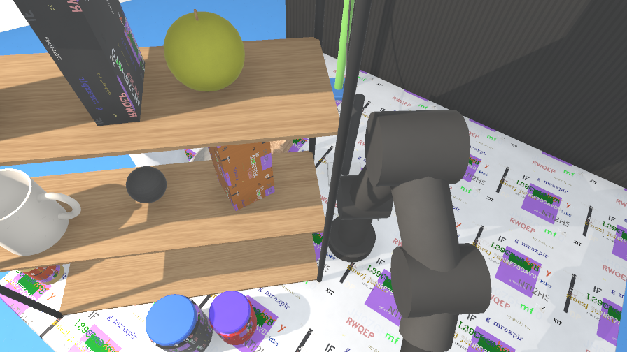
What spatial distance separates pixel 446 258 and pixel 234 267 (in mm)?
490

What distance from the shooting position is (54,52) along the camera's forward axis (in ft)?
0.93

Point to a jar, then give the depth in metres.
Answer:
(178,325), 0.561 metres

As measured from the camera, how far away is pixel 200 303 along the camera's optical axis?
0.71 metres

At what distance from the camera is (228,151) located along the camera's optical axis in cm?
44.9

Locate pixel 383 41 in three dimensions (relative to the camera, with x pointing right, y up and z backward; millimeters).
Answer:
(195, 374, -1004)

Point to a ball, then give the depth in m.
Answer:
[146, 184], 0.526 m

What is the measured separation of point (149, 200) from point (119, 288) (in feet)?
0.95

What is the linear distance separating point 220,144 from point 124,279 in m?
0.53

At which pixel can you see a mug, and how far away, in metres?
(32, 215), 0.471 metres

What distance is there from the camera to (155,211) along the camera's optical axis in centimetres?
55.8

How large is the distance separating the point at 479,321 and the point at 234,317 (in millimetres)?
475

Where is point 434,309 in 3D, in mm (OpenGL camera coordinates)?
(127, -139, -377)

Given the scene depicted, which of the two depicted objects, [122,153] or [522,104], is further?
[522,104]

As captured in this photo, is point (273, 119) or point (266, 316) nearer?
point (273, 119)

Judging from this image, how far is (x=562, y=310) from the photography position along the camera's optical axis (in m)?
0.73

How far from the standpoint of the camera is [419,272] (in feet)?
1.23

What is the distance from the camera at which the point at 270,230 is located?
0.55 metres

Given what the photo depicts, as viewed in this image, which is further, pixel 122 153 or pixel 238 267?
pixel 238 267

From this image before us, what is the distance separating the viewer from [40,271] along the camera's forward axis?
674mm
